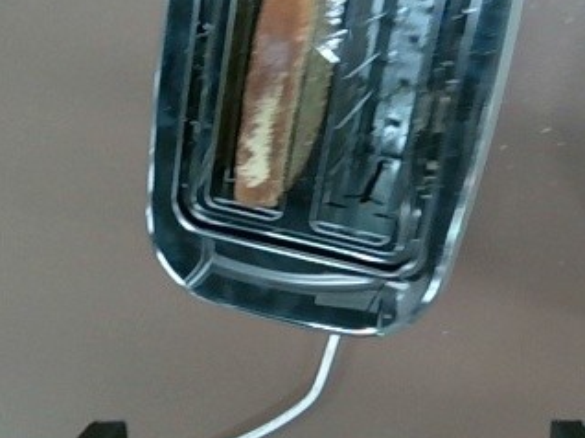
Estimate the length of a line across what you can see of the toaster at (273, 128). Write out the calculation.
Physical span ≈ 15.5 cm
Opposite edges: (154, 114), (487, 153)
Span in the image = √((487 − 154)² + (153 − 114)²) = 335 px
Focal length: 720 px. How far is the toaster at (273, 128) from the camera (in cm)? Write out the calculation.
Depth = focal length × physical span ÷ span in the image = 720 × 15.5 ÷ 335 = 33.3 cm
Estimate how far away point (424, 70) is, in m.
0.32
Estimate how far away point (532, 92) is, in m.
0.49
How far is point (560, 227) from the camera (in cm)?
51.5
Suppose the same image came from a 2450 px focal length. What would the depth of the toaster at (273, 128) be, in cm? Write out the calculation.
Depth = focal length × physical span ÷ span in the image = 2450 × 15.5 ÷ 335 = 113.4 cm
